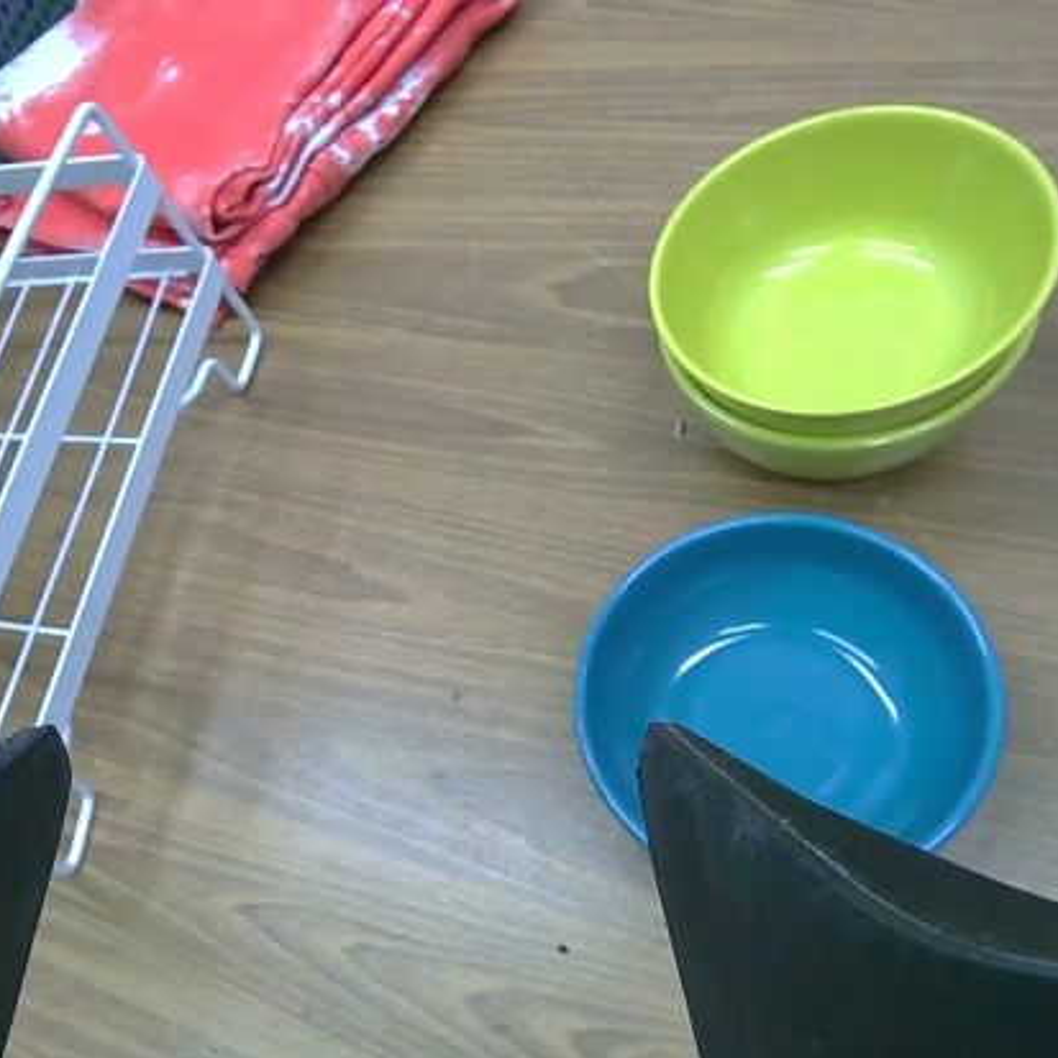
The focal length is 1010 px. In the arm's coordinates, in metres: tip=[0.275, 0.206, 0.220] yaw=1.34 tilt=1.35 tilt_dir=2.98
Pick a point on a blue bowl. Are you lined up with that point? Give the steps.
Blue bowl: at (805, 641)
Going straight down, the gripper lands at: (580, 951)
Error right in the picture ≈ 0.084 m
Error up in the picture ≈ 0.088 m
Picture right, in the arm's axes = (cos(yaw), sin(yaw)) = (cos(1.34), sin(1.34)) = (0.229, 0.973)
Picture up, in the arm's axes = (-sin(yaw), cos(yaw)) = (-0.973, 0.229)
Move = error right × picture right + error up × picture up = 0.084 × (0.229, 0.973) + 0.088 × (-0.973, 0.229) = (-0.066, 0.102) m
Goal = tip + move = (0.275, 0.206) + (-0.066, 0.102) = (0.209, 0.308) m
Distance to move = √((-0.066)² + 0.102²) = 0.121 m
Lined up (within 0.02 m)? 0.121 ≥ 0.02, so no
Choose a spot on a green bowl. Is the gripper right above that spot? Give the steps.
Green bowl: at (851, 270)
Going straight down, the gripper lands at: (580, 951)
Error right in the picture ≈ 0.121 m
Error up in the picture ≈ 0.206 m
Picture right, in the arm's axes = (cos(yaw), sin(yaw)) = (cos(1.34), sin(1.34)) = (0.229, 0.973)
Picture up, in the arm's axes = (-sin(yaw), cos(yaw)) = (-0.973, 0.229)
Move = error right × picture right + error up × picture up = 0.121 × (0.229, 0.973) + 0.206 × (-0.973, 0.229) = (-0.173, 0.165) m
Goal = tip + move = (0.275, 0.206) + (-0.173, 0.165) = (0.102, 0.371) m
Distance to move = √((-0.173)² + 0.165²) = 0.239 m
Lined up (within 0.02 m)? 0.239 ≥ 0.02, so no
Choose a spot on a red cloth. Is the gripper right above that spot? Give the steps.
Red cloth: at (260, 103)
Going straight down, the gripper lands at: (580, 951)
Error right in the picture ≈ -0.103 m
Error up in the picture ≈ 0.383 m
Picture right, in the arm's axes = (cos(yaw), sin(yaw)) = (cos(1.34), sin(1.34)) = (0.229, 0.973)
Picture up, in the arm's axes = (-sin(yaw), cos(yaw)) = (-0.973, 0.229)
Move = error right × picture right + error up × picture up = -0.103 × (0.229, 0.973) + 0.383 × (-0.973, 0.229) = (-0.396, -0.013) m
Goal = tip + move = (0.275, 0.206) + (-0.396, -0.013) = (-0.121, 0.193) m
Distance to move = √((-0.396)² + (-0.013)²) = 0.396 m
Lined up (within 0.02 m)? 0.396 ≥ 0.02, so no
